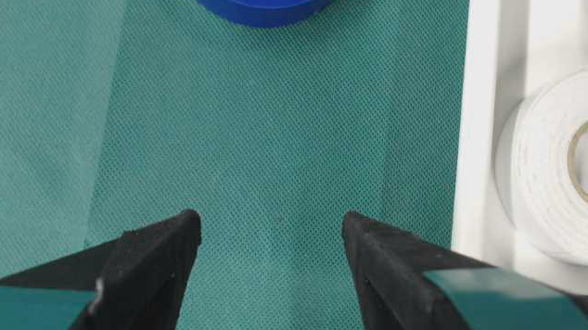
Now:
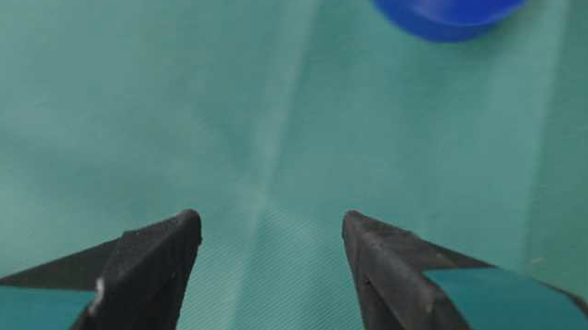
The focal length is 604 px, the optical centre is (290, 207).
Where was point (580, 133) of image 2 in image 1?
[435, 106]
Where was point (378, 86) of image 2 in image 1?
[204, 86]
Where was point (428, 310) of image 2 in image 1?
on the gripper
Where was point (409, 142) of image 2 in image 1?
[246, 143]
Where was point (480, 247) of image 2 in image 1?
[338, 246]
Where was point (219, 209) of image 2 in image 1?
[38, 247]
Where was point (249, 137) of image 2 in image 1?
[64, 163]
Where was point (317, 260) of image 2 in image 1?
hidden
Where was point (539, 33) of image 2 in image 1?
[379, 3]
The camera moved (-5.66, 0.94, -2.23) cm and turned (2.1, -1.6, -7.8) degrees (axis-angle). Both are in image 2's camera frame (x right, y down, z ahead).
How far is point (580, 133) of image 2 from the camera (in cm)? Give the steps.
In image 1: (435, 106)
Lens distortion: small
Without the rotation = (435, 106) rotated by (-2.1, 1.6, 7.8) degrees = (463, 150)
Shift in x = 463 − 580 = -117 px
Pixels from centre = 463 − 290 = 173 px
Depth = (focal length × move right − pixels from centre × move ahead) ÷ shift = (604 × (-5.66) − 173 × (-2.23)) ÷ (-117) = (-3418.64 − (-385.79)) ÷ (-117) = -3032.85 ÷ (-117) = 25.9 cm
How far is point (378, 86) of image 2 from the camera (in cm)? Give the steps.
In image 1: (204, 86)
Lens distortion: small
Without the rotation = (204, 86) rotated by (-2.1, 1.6, 7.8) degrees = (237, 100)
Shift in x = 237 − 378 = -141 px
Pixels from centre = 237 − 290 = -53 px
Depth = (focal length × move right − pixels from centre × move ahead) ÷ shift = (604 × (-5.66) − (-53) × (-2.23)) ÷ (-141) = (-3418.64 − 118.19) ÷ (-141) = -3536.83 ÷ (-141) = 25.1 cm
